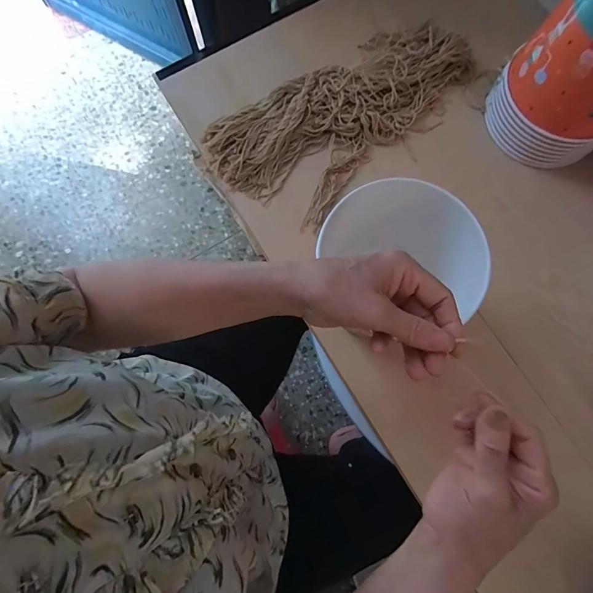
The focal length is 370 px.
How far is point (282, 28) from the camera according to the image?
0.58m

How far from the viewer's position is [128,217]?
1218mm

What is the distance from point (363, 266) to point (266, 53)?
0.49 meters

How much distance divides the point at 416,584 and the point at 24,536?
274mm

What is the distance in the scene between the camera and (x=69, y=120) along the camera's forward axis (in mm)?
1304

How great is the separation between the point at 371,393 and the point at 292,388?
580 millimetres

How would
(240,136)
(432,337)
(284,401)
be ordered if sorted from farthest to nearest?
1. (284,401)
2. (240,136)
3. (432,337)

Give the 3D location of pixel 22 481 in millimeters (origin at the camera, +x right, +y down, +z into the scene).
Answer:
(-131, 89, 175)

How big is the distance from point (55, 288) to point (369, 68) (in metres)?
0.49

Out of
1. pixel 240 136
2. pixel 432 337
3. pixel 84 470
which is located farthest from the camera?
pixel 240 136

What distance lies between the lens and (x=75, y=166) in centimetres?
125.4

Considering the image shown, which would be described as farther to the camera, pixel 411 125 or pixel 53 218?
pixel 53 218

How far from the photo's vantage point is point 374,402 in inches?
20.77

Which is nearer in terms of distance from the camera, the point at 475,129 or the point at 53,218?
the point at 475,129

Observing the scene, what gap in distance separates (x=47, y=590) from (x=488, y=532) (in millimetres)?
278

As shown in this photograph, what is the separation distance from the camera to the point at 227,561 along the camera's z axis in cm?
26.0

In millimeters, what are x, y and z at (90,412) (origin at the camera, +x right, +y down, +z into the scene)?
(-132, 75, 236)

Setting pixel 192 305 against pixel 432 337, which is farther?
pixel 192 305

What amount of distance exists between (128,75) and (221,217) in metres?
0.68

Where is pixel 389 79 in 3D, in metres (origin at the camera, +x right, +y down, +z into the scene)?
(0.134, -0.313, 0.527)

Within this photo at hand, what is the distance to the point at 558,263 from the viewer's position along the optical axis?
50.7 cm

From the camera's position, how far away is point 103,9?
4.115 ft

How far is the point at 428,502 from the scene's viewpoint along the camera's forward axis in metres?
0.31
